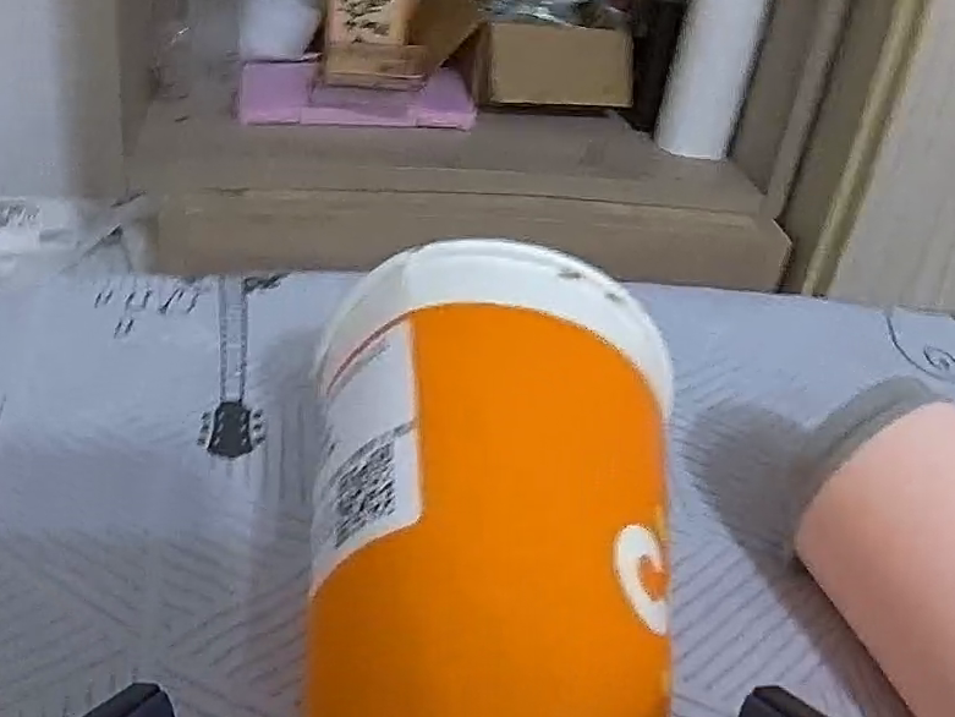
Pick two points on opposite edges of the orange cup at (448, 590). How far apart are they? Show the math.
Physical size ~ 6.4 cm
Endpoints: (310, 589), (669, 594)
Size in the image = sqrt((669 - 310)**2 + (594 - 589)**2) = 359 px
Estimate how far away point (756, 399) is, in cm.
30.0
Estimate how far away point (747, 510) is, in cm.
26.0
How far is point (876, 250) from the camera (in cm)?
59.6
